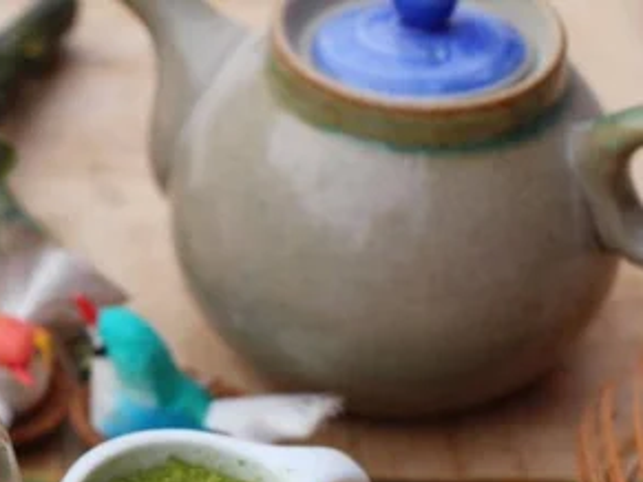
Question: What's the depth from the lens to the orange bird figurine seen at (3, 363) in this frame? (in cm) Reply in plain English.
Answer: The depth at the orange bird figurine seen at (3, 363) is 83.0 centimetres.

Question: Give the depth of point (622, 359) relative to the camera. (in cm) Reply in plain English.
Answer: The distance between the lens and point (622, 359) is 88.8 centimetres.

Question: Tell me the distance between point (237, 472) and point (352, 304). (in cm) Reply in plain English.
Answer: A string stretched from point (237, 472) to point (352, 304) would measure 10.4 centimetres.

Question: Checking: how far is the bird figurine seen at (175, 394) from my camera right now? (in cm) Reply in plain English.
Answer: The estimated depth of the bird figurine seen at (175, 394) from the camera is 81.9 centimetres.

